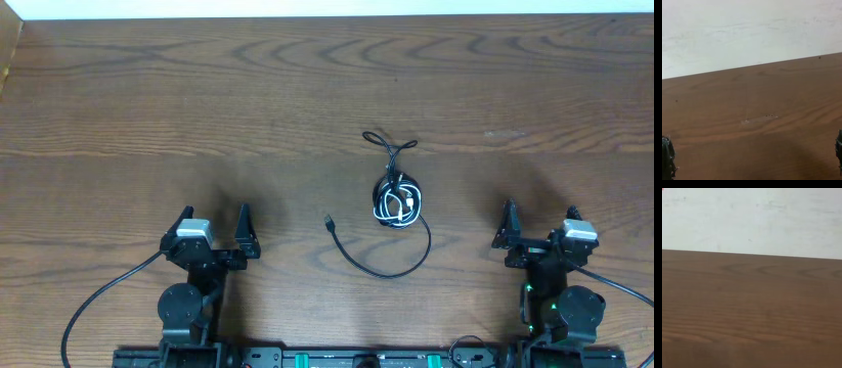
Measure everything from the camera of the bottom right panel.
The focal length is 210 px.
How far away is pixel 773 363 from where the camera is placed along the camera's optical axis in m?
0.292

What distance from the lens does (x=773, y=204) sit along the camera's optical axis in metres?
0.546

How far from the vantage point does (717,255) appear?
58.8 cm

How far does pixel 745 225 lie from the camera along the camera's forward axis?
57.0 cm

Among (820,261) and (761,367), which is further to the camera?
(820,261)

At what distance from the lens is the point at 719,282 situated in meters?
0.464

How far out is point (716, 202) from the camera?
1.782 feet

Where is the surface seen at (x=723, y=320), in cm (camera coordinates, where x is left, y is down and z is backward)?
(5.0, 7.5, -35.8)

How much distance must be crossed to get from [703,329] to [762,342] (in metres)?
0.099

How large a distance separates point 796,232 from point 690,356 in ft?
1.436

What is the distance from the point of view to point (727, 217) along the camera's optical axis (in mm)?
559

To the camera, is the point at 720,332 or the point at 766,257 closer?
the point at 720,332

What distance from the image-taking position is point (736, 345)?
313 mm

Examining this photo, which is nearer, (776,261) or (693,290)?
(693,290)

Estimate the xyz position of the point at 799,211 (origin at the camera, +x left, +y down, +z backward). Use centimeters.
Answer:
(-12.8, -17.8, -55.6)

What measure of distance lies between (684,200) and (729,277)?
0.235 metres

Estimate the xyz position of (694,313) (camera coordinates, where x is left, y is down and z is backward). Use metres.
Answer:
(0.103, 0.064, -0.363)

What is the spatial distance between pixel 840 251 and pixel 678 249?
18.77 inches

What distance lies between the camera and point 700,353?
291mm

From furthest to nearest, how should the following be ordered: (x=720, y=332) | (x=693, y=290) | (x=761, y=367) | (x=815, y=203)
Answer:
(x=815, y=203) → (x=693, y=290) → (x=720, y=332) → (x=761, y=367)

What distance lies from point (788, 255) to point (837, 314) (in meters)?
0.253

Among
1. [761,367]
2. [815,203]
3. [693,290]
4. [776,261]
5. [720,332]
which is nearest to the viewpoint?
[761,367]

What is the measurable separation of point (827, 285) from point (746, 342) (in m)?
0.300
